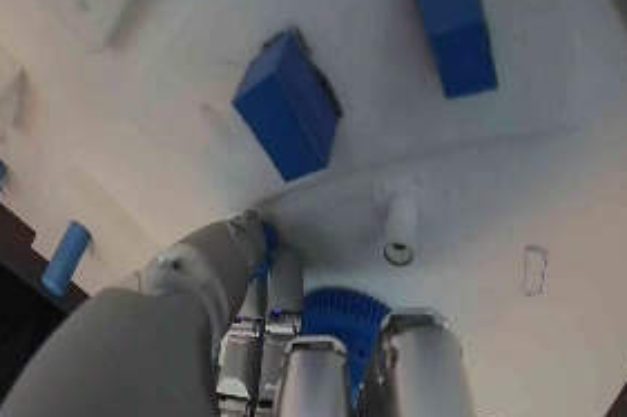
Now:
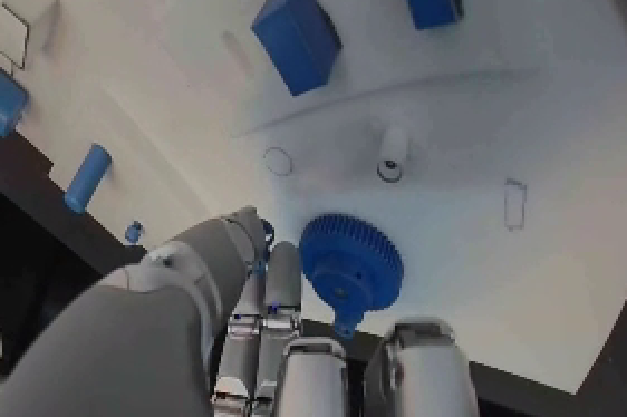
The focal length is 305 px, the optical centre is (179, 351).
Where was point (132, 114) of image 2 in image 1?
[110, 190]
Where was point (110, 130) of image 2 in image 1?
[88, 206]
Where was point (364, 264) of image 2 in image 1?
[366, 341]
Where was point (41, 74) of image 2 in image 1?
[15, 147]
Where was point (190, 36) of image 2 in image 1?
[164, 108]
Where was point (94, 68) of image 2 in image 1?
[67, 142]
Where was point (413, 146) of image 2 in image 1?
[423, 217]
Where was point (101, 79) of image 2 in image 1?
[75, 153]
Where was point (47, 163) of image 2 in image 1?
[30, 233]
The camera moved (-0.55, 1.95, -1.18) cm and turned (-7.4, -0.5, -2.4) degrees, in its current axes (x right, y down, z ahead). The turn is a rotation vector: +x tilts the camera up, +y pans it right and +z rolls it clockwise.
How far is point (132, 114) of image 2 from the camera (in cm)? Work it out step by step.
Same point in image 1: (110, 190)
Lens distortion: too large to triangulate
Depth: about 15.3 cm
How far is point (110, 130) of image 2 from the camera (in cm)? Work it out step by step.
Same point in image 1: (88, 206)
Lens distortion: too large to triangulate
Depth: about 15.8 cm
